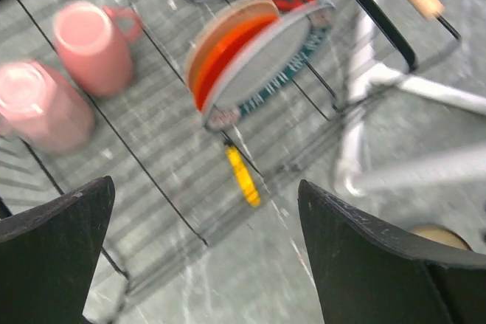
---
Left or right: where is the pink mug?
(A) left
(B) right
(A)

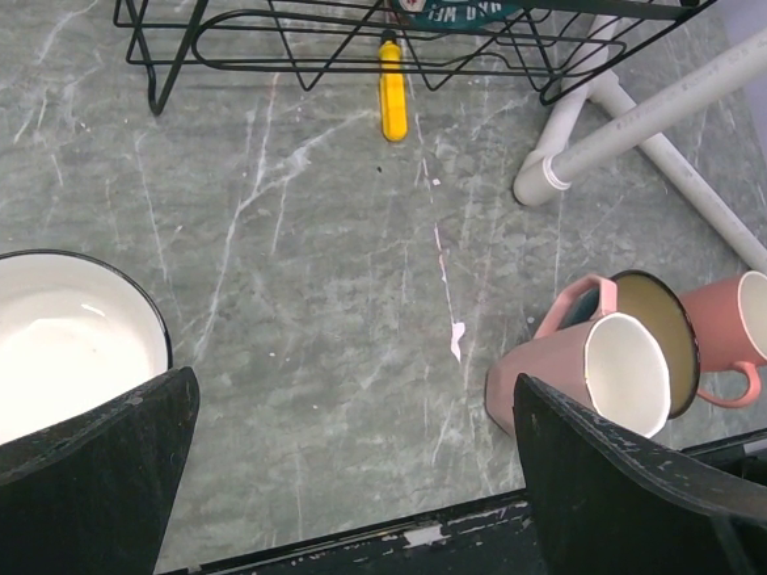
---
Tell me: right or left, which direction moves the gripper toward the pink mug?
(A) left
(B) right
(B)

